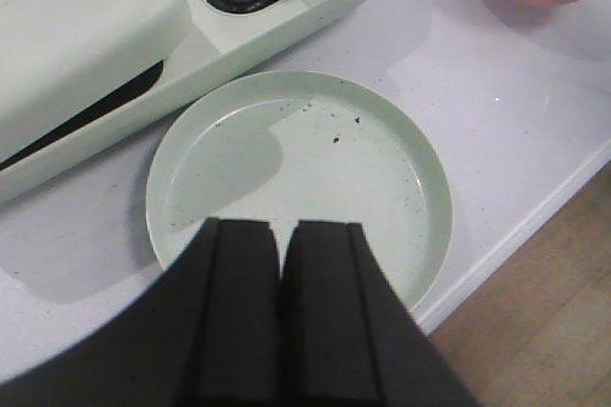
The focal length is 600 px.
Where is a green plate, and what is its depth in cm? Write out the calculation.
Position in the image: (281, 148)
Opposite edges: (155, 155), (450, 205)
Apparent size = √((450 - 155)² + (205 - 155)²) = 299 px
Physical size ≈ 18.5 cm
Distance from the camera = focal length · physical size / apparent size = 600 · 18.5 / 299 = 37.1 cm
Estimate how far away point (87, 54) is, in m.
0.304
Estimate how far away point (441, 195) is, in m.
0.376
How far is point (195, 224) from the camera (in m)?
0.366
